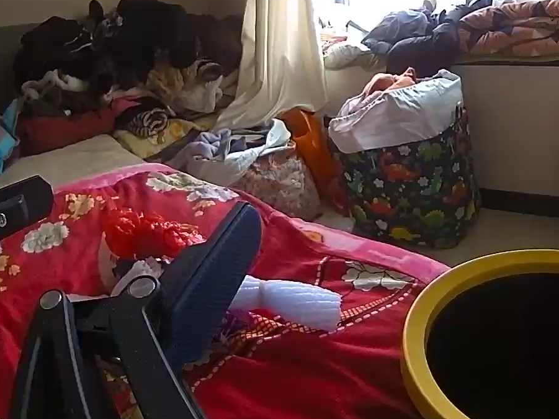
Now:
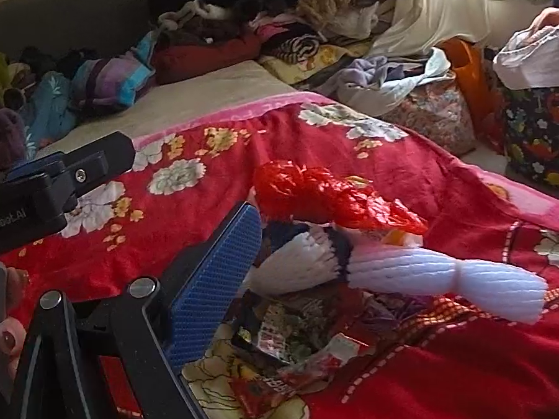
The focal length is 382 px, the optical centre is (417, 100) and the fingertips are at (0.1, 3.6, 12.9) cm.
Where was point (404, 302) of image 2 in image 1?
[227, 320]
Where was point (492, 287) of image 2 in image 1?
[290, 299]
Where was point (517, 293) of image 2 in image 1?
[312, 303]
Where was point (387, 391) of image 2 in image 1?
[221, 391]
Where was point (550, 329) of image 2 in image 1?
[356, 337]
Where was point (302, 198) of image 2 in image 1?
[139, 236]
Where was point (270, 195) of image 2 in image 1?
[116, 236]
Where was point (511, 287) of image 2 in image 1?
[306, 299]
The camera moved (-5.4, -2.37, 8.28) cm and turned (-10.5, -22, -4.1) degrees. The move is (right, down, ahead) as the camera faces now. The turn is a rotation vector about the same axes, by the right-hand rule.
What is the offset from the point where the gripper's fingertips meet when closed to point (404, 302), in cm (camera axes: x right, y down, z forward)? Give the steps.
Same point in image 1: (227, 320)
Lens distortion: too large to triangulate
Estimated depth ≈ 26.6 cm
Right of the camera ≈ -1.0 cm
Down from the camera ≈ 15.6 cm
Offset = (right, down, depth) − fingertips = (-1.0, 15.6, 26.6) − (0.1, 3.6, 12.9) = (-1.1, 12.0, 13.7) cm
Would closing now pinch that exact spot? no
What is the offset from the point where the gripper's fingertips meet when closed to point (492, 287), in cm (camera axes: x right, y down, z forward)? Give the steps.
Same point in image 1: (290, 299)
Lens distortion: too large to triangulate
Estimated depth ≈ 24.9 cm
Right of the camera ≈ 5.4 cm
Down from the camera ≈ 13.5 cm
Offset = (right, down, depth) − fingertips = (5.4, 13.5, 24.9) − (0.1, 3.6, 12.9) = (5.3, 9.9, 12.0) cm
Would closing now pinch that exact spot? no
